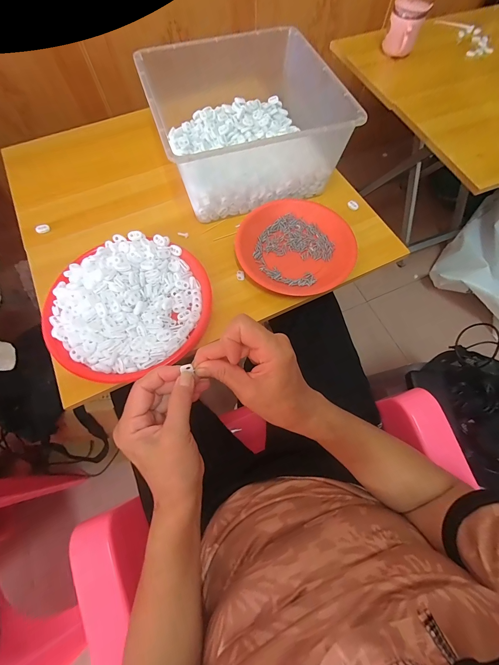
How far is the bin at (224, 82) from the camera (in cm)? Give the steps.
Opposite edges: (166, 155), (361, 105)
Actual size: about 35.9 cm
Size in the image = sqrt((361 - 166)^2 + (155 - 105)^2) = 201 px
Focal length: about 290 px
Depth = focal length * actual size / size in the image = 290 * 35.9 / 201 = 51.8 cm
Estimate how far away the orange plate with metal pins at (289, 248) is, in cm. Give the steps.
Opposite edges: (234, 248), (358, 248)
Actual size: about 21.2 cm
Size in the image = 358 - 234 = 124 px
Depth = focal length * actual size / size in the image = 290 * 21.2 / 124 = 49.6 cm
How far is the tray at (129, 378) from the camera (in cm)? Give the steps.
Opposite edges: (40, 315), (210, 315)
Actual size: about 25.6 cm
Size in the image = 210 - 40 = 170 px
Depth = focal length * actual size / size in the image = 290 * 25.6 / 170 = 43.7 cm
